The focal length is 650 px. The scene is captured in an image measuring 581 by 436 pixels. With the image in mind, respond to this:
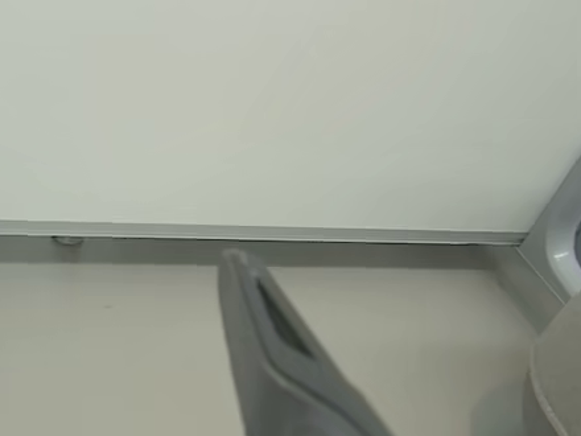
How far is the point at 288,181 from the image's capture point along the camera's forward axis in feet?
2.342

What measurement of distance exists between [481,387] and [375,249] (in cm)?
21.8

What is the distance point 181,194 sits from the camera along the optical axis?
2.219 ft

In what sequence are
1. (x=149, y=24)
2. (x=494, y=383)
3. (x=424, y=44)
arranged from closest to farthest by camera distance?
(x=149, y=24) < (x=424, y=44) < (x=494, y=383)

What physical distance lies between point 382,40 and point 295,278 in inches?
11.68

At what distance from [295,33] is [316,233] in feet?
0.826

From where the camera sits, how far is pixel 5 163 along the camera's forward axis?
575 mm

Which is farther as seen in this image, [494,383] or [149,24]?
[494,383]

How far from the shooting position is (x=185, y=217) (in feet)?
2.290

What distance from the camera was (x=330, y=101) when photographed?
663 millimetres

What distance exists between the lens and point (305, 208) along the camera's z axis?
2.454 ft

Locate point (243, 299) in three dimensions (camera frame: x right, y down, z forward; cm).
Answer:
(-0.6, 1.2, 9.7)

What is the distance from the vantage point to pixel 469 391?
75.9 cm

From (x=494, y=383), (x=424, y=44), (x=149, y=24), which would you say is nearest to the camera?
(x=149, y=24)

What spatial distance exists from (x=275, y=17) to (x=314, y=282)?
1.131 feet

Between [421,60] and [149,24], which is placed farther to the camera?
[421,60]

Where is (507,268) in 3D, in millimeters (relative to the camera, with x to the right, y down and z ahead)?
(261, 65, 934)

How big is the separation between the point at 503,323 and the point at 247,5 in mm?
506

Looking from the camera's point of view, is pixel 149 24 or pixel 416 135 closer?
pixel 149 24

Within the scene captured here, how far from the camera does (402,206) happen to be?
79.4 centimetres

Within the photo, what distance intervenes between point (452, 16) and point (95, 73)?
0.321 meters

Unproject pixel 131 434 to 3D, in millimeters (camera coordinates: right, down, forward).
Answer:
(-137, 197, 572)

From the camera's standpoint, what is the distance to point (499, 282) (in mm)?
929
